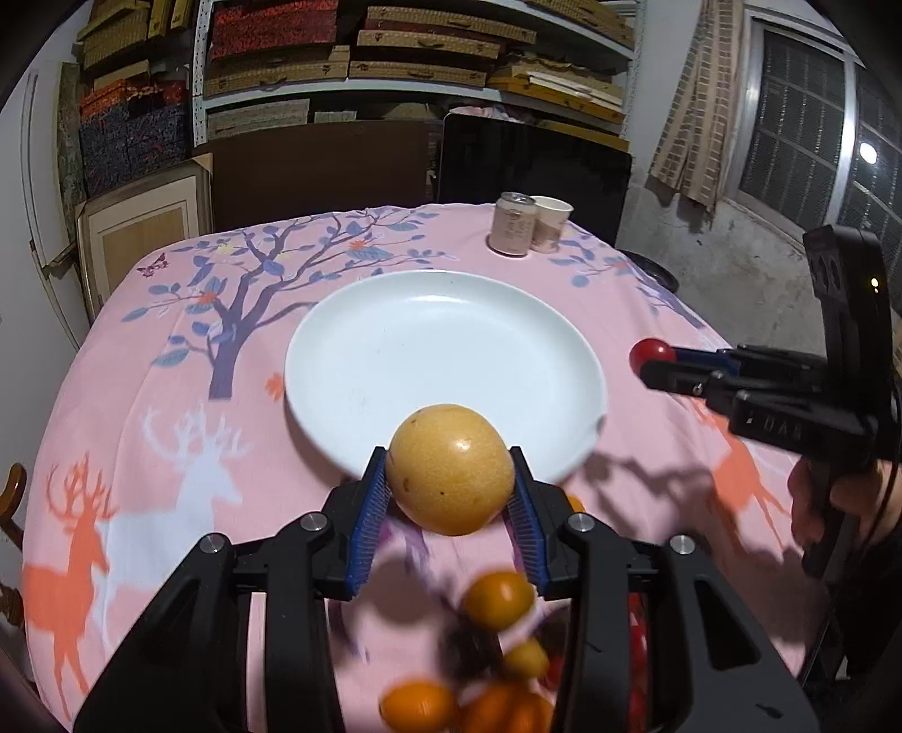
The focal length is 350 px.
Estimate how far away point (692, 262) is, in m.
1.266
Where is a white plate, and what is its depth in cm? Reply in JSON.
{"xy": [446, 361], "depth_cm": 30.4}
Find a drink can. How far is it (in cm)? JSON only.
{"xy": [512, 224], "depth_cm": 47.4}
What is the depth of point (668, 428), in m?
0.275
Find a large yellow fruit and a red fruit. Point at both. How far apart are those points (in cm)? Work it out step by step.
Large yellow fruit: pixel (450, 468), depth ≈ 9.6 cm
Red fruit: pixel (651, 354), depth ≈ 18.0 cm
Gap across the image ≈ 12.7 cm
Depth gap = 18.0 - 9.6 = 8.4 cm
Distance = √(gap across the image² + depth gap²) = √(12.7² + 8.4²) = 15.2 cm
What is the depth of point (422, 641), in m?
0.147
